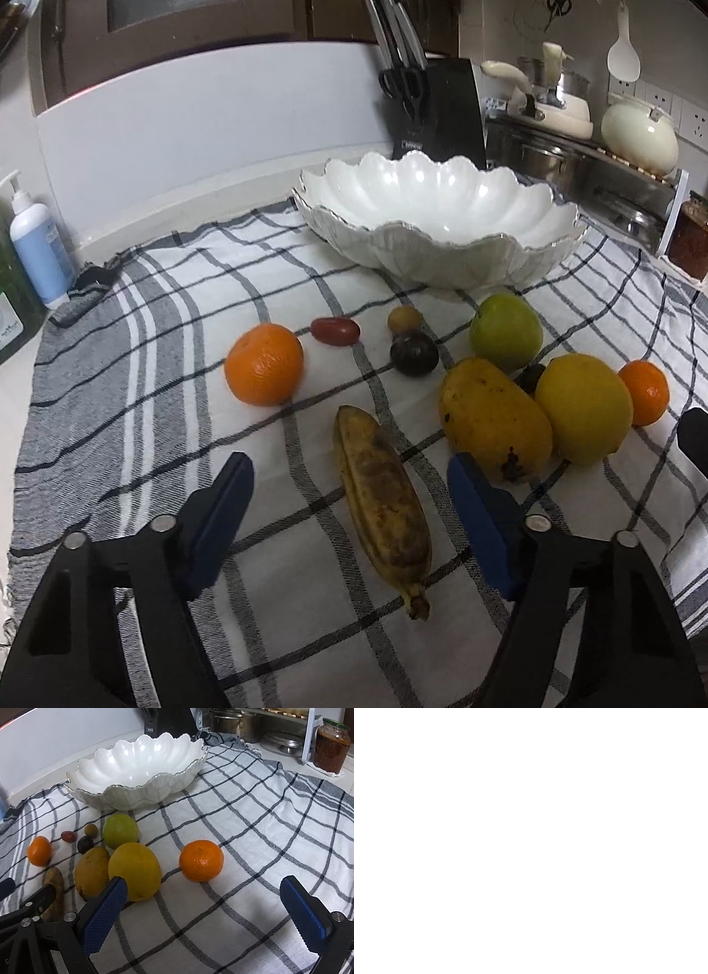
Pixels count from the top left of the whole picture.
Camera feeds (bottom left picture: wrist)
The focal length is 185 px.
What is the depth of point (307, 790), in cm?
32.2
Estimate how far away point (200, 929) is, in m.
0.15
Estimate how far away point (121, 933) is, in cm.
14.6
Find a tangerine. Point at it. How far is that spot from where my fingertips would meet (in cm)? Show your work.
Where the fingertips would meet: at (204, 874), depth ~ 12.9 cm
Tangerine: at (201, 860), depth ~ 17.8 cm
Ahead = object depth - fingertip depth = 17.8 - 12.9 = 4.9 cm
Right of the fingertips ~ -0.3 cm
Down from the fingertips ~ 0.0 cm
Straight-line distance = sqrt(ahead**2 + right**2 + down**2) = sqrt(4.9**2 + (-0.3)**2 + 0.0**2) = 4.9 cm
